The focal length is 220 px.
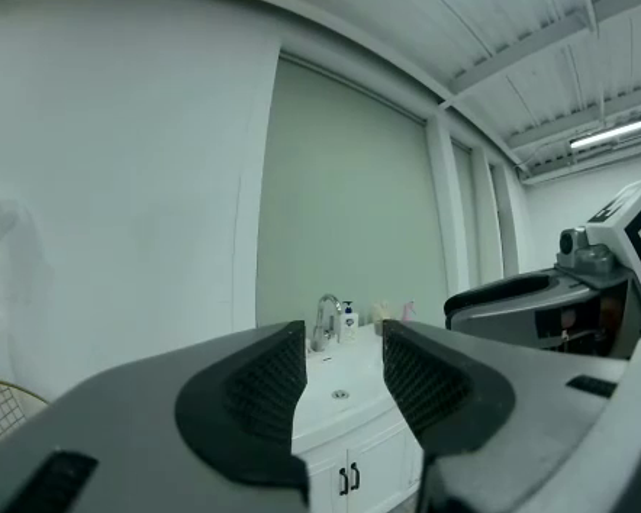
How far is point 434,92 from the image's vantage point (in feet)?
5.351

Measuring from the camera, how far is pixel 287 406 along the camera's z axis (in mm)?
108

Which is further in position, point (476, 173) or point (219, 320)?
point (476, 173)

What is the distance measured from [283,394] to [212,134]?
104.1 cm

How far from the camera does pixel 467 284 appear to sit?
69.46 inches

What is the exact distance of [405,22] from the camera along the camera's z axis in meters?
0.997

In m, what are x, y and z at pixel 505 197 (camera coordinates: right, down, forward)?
(2.794, -0.795, 2.568)

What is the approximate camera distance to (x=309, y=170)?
1.227 metres

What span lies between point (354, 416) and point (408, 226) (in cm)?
142.2

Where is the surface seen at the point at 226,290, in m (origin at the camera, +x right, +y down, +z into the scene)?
(-0.373, 0.142, 0.865)

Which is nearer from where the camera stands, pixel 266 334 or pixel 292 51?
pixel 266 334

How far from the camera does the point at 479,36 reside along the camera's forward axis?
966 millimetres

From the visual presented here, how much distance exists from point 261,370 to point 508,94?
3130 millimetres

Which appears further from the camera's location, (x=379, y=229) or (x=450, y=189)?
(x=450, y=189)

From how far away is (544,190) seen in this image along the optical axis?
9.277 ft

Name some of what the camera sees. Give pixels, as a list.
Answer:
- vanity [353,425]

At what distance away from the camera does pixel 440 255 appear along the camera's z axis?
182.1 centimetres

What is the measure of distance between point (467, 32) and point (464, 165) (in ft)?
5.168
